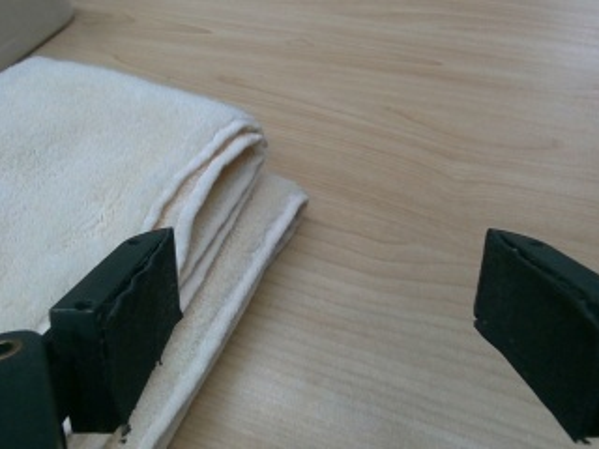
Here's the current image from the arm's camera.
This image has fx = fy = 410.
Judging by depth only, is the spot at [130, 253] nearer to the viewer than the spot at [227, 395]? yes
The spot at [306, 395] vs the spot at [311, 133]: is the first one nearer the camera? yes
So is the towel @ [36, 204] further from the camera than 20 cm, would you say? no
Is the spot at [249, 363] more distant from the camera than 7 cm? yes
